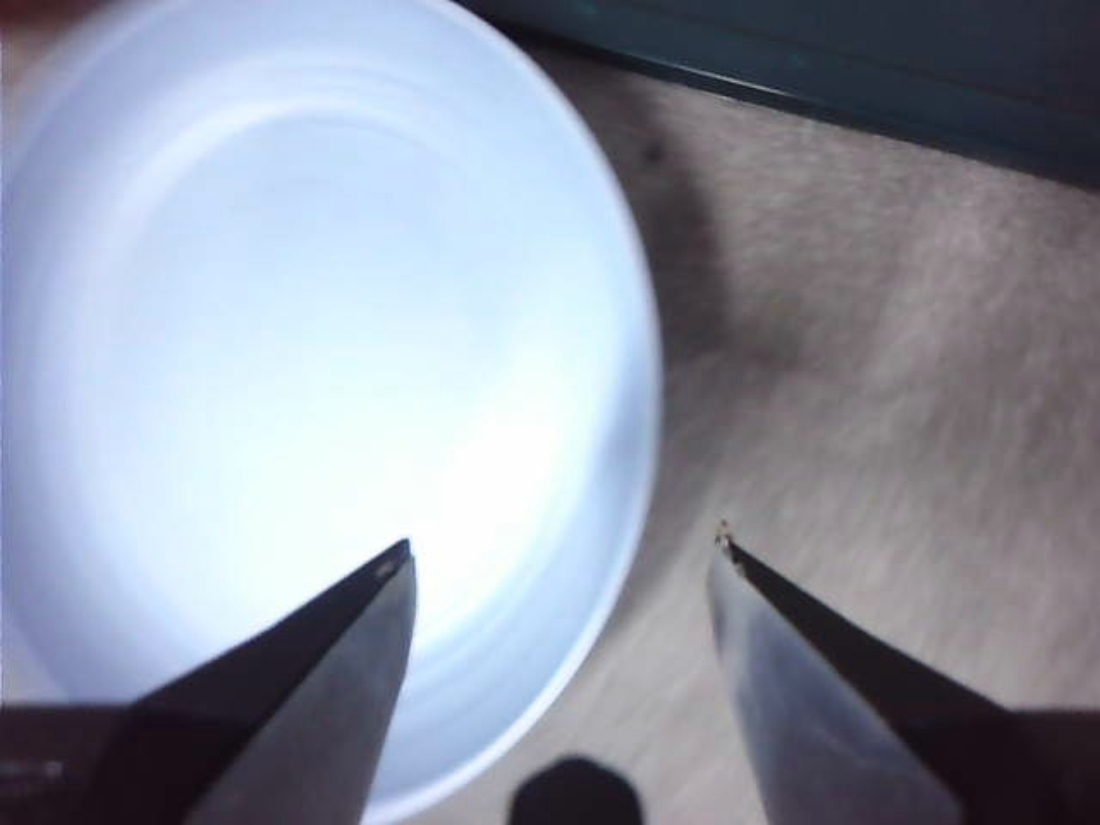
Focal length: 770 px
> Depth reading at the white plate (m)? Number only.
0.20
